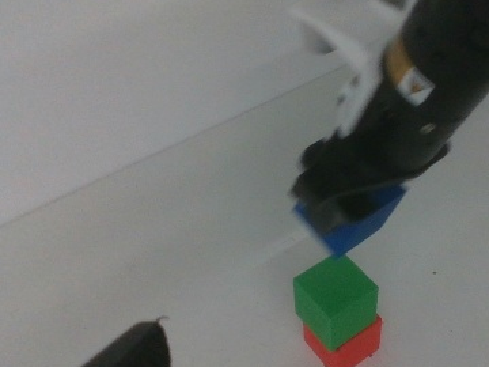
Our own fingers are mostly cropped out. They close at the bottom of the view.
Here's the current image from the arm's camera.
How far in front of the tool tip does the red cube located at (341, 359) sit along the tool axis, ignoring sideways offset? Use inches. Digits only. 13.8
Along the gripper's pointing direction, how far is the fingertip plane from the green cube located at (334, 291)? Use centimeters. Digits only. 33.4
